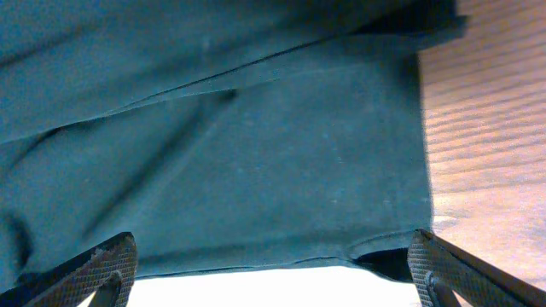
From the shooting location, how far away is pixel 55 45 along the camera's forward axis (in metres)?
0.15

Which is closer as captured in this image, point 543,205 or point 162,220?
point 543,205

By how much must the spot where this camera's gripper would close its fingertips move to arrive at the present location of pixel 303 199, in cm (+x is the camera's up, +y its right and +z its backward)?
(0.6, 2.0, -7.6)

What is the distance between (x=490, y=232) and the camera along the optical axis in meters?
0.16

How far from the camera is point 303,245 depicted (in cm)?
18.3

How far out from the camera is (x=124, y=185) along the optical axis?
0.18 metres

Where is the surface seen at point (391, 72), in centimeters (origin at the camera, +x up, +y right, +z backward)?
(3.9, 5.9, -13.5)

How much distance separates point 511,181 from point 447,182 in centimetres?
3.1

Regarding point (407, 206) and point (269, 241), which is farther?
point (269, 241)

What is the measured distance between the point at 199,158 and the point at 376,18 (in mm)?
121

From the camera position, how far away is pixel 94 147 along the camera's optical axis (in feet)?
0.58

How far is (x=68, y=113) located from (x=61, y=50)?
0.04 meters

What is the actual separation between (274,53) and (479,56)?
95 millimetres

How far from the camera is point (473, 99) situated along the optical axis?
134mm

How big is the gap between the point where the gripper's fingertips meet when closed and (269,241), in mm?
95

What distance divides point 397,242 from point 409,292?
0.153 feet

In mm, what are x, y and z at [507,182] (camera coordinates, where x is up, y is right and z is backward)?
(-17, 127, -147)

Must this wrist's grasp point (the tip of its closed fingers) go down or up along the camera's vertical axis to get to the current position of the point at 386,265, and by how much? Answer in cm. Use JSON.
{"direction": "down", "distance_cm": 3.7}

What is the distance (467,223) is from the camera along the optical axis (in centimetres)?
16.0

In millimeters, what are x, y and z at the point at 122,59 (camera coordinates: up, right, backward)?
(51, -82, -152)

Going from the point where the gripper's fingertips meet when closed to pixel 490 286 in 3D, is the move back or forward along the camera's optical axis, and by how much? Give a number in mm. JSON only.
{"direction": "back", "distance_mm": 33}

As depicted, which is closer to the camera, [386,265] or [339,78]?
[339,78]

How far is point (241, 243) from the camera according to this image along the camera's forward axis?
0.626 feet

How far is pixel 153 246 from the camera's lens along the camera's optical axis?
0.668 feet
